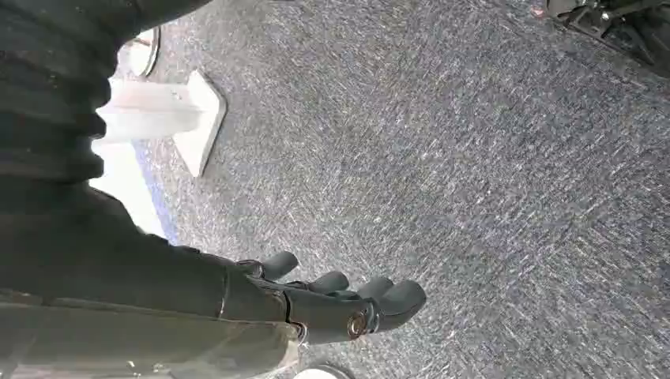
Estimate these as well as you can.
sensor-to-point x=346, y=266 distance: 36.9 inches
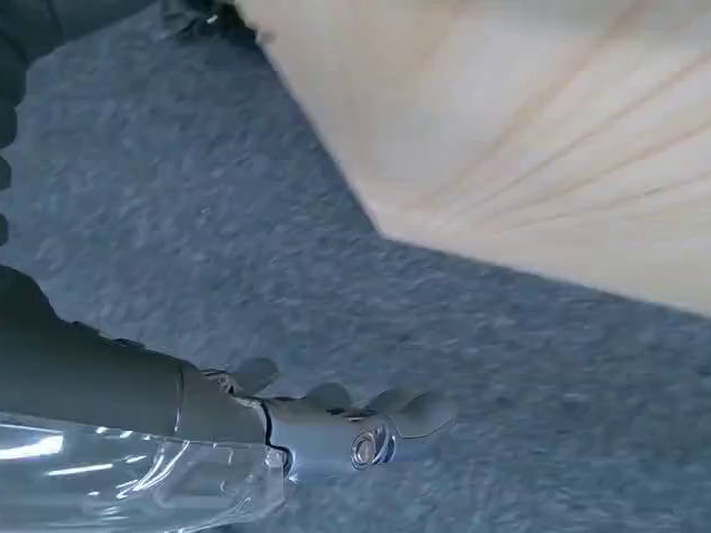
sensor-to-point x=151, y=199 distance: 34.3 inches
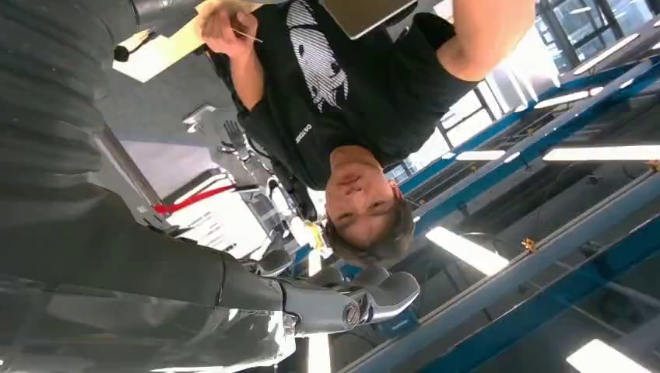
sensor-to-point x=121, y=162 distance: 65.3 inches
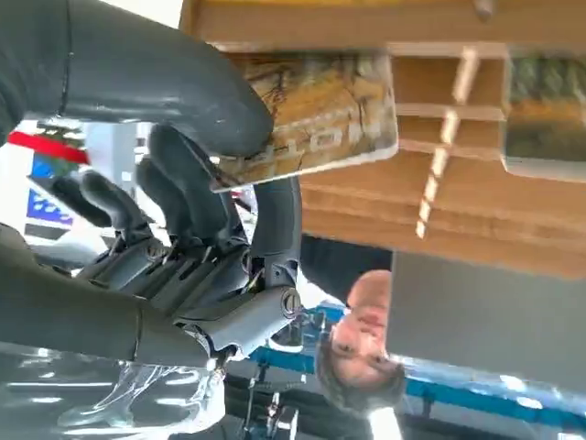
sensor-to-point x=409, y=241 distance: 9.8 inches
